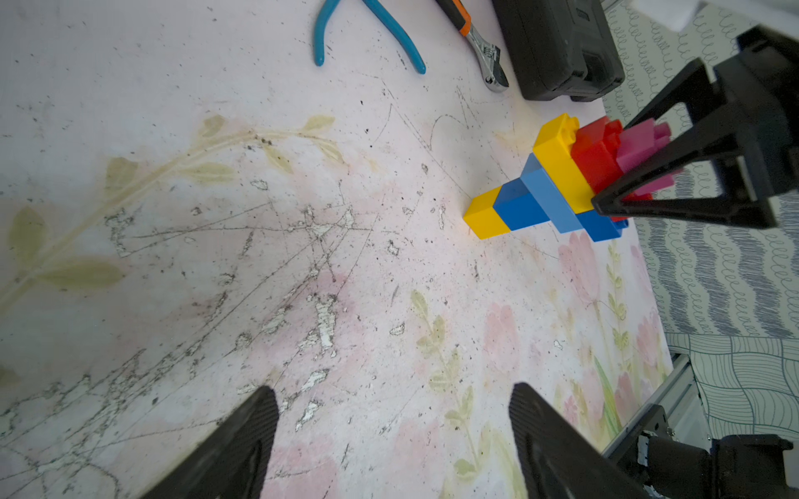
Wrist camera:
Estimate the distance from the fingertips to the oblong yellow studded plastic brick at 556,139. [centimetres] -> 18.9 cm
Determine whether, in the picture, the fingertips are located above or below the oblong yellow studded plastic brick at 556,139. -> below
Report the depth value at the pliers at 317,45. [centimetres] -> 23.0 cm
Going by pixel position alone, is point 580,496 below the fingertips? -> yes
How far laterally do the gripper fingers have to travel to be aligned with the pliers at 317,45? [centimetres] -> left 6.2 cm
